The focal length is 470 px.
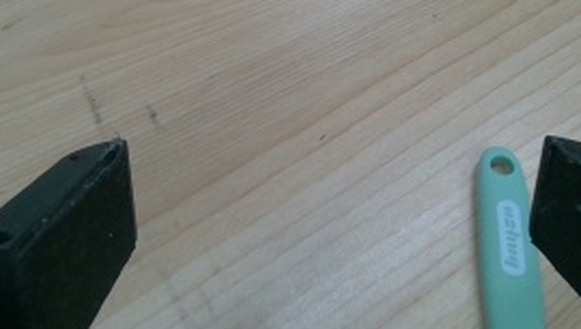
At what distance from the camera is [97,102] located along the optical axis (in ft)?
0.644

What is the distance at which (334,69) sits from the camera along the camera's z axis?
0.195m

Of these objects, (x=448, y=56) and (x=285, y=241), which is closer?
(x=285, y=241)

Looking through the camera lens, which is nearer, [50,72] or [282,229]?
[282,229]

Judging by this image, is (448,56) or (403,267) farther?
(448,56)

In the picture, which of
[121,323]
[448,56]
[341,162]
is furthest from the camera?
[448,56]

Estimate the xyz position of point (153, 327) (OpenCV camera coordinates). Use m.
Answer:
(-0.043, 0.052, 0.151)

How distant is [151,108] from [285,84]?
56 millimetres

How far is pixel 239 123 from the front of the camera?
186mm

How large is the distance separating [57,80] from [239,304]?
0.130 metres

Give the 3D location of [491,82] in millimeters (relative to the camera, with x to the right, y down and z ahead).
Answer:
(81, -33, 188)

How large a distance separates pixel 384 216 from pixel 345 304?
0.033 metres

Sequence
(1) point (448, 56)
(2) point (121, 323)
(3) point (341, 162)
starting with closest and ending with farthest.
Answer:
(2) point (121, 323) < (3) point (341, 162) < (1) point (448, 56)

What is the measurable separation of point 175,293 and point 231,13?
129mm

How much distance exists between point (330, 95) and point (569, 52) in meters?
0.102

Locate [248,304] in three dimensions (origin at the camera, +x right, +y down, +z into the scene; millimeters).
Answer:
(-13, 45, 152)

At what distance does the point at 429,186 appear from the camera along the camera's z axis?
168 mm

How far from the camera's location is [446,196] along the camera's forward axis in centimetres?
16.5

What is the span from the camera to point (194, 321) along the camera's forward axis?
151 millimetres

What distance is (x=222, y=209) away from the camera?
169 mm

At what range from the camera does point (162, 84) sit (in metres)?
0.198

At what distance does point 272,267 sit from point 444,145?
3.06 inches

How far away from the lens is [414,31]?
0.666 ft
